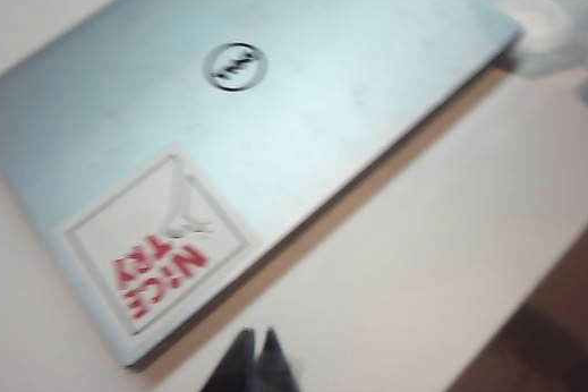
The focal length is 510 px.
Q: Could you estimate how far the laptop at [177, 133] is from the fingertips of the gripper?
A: Approximately 253 millimeters.
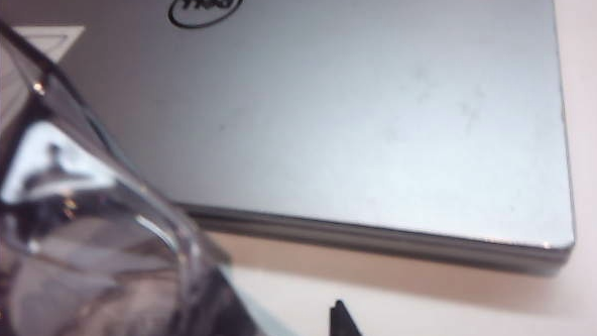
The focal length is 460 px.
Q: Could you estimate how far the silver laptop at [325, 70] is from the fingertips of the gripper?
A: Approximately 113 millimeters.
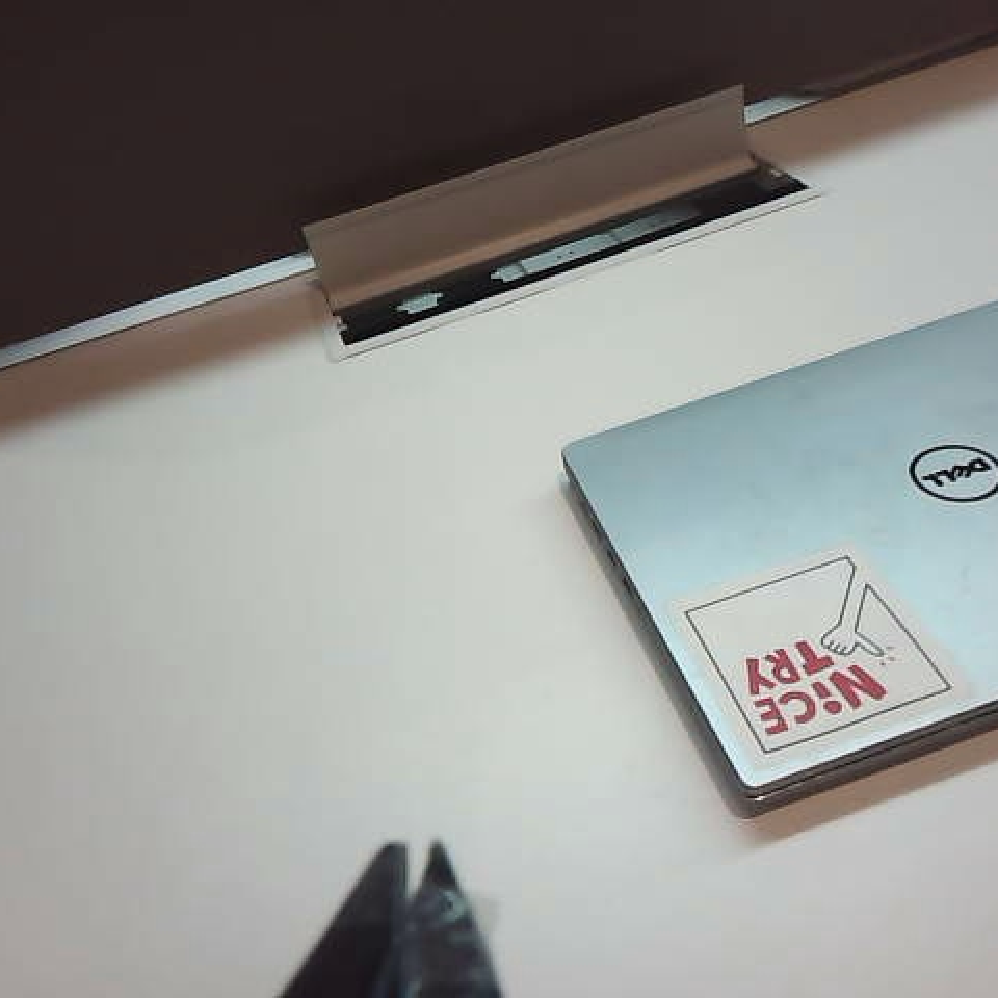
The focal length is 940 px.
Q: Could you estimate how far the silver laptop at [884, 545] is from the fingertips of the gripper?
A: Approximately 369 millimeters.
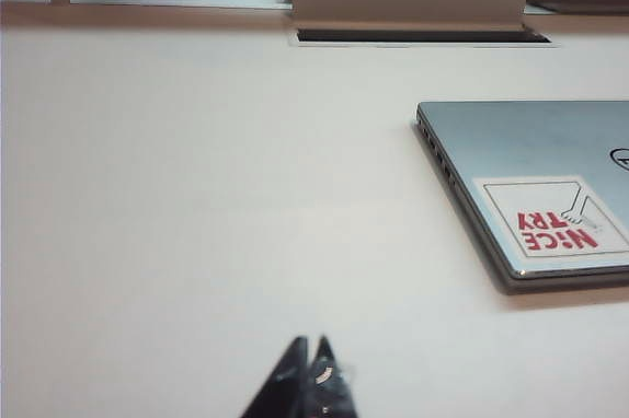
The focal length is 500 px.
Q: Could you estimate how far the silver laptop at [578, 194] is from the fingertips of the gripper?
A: Approximately 330 millimeters.
